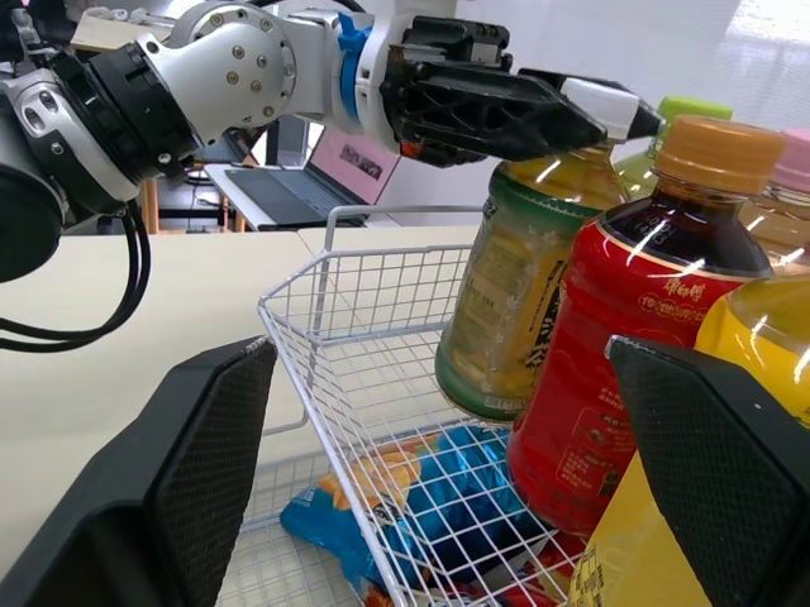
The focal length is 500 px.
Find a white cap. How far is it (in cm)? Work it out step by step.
Location: (611, 106)
Edges: (567, 98), (632, 119)
Size in the image = √((632 - 567)² + (119 - 98)²) = 68 px
True size ≈ 2.3 cm
Depth = focal length · true size / size in the image = 500 · 2.3 / 68 = 16.9 cm
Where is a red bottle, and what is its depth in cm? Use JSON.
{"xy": [651, 264], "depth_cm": 14.3}
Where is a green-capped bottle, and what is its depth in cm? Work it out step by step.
Location: (494, 347)
Edges: (454, 403), (609, 87)
Size in the image = √((609 - 454)² + (403 - 87)²) = 352 px
True size ≈ 15.8 cm
Depth = focal length · true size / size in the image = 500 · 15.8 / 352 = 22.4 cm
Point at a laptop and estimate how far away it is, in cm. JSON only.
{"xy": [347, 171], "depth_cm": 114.8}
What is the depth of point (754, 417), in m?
0.067
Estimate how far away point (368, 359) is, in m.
0.503
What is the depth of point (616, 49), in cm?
76.9
